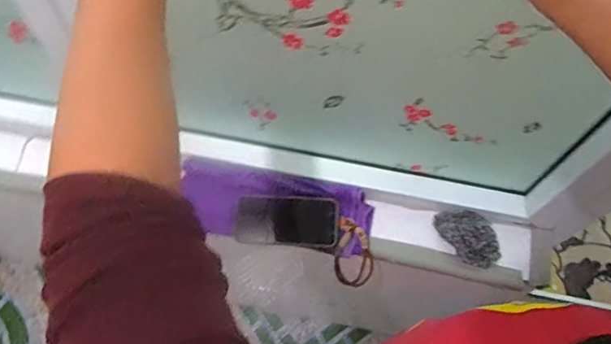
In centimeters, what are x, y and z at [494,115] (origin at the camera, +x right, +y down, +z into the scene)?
(25.9, -7.7, 71.5)

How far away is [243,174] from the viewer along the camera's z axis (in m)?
0.854

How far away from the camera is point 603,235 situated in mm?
1681

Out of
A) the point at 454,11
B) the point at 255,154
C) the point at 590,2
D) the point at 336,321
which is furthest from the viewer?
the point at 336,321

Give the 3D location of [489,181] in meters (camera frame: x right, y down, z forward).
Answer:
(0.297, 0.016, 0.843)

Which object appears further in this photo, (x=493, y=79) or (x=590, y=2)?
(x=493, y=79)

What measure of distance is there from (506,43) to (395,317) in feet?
2.979

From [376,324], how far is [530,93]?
2.824 feet

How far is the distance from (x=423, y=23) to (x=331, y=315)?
0.952 metres

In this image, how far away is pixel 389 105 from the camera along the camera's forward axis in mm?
772

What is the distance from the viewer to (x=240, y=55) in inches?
31.58

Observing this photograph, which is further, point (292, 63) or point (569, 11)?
point (292, 63)

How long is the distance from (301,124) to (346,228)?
0.608 ft

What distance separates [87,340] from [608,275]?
1768mm

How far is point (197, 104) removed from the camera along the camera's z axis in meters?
0.846

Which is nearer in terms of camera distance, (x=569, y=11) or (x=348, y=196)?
(x=569, y=11)

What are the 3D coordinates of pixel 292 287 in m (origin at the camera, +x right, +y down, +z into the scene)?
(-0.035, 0.317, 1.433)

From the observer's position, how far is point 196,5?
2.525 feet

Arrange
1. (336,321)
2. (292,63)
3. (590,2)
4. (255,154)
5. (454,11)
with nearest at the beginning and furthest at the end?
(590,2)
(454,11)
(292,63)
(255,154)
(336,321)

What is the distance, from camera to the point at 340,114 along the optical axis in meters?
0.817

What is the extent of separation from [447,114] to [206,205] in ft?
1.340

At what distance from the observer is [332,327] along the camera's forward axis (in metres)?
1.420

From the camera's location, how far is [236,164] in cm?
87.3
